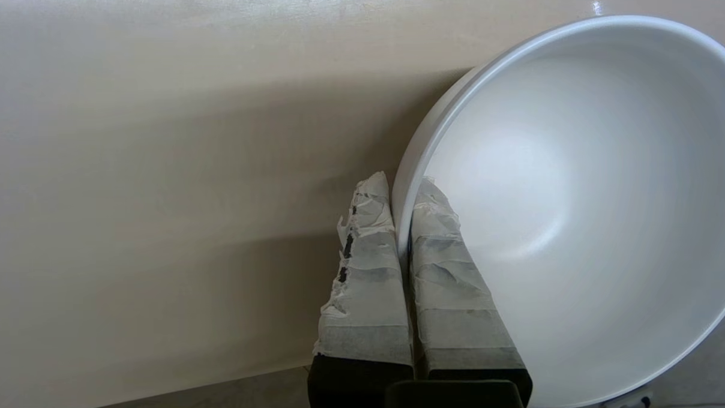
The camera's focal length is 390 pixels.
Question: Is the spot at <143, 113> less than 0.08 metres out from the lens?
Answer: no

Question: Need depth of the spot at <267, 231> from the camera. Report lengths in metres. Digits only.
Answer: 0.194

